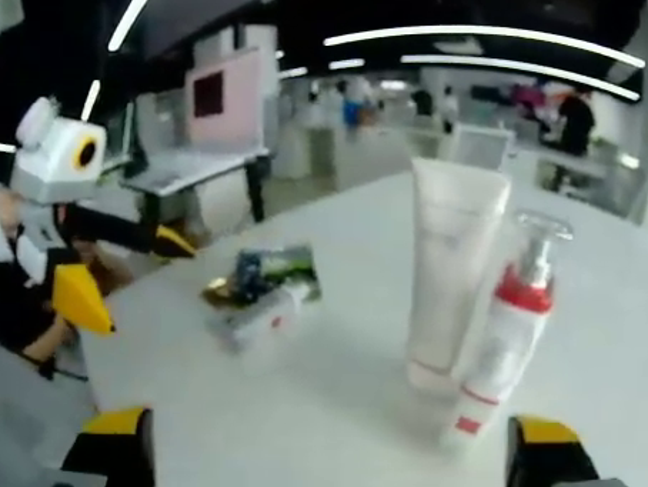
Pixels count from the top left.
<question>From the viewpoint of this shot, is the point at (234, 146) under 400 mm away? (yes/no)</question>
<answer>no</answer>
<question>camera to the point at (221, 423) longer than camera to the point at (126, 310)? (yes/no)</question>
<answer>no</answer>
<question>What is the distance between the camera and the point at (140, 394)? (Unit: millimetres)</question>
<answer>approximately 232 mm</answer>
<question>How far is the point at (244, 153) from me, looking through this camera? (Unit: millimetres)</question>
<answer>approximately 603 mm</answer>
<question>Not the pixel distance, the real one: how far is the point at (234, 146) from the point at (221, 423)? (Unit: millimetres)</question>
<answer>approximately 600 mm</answer>
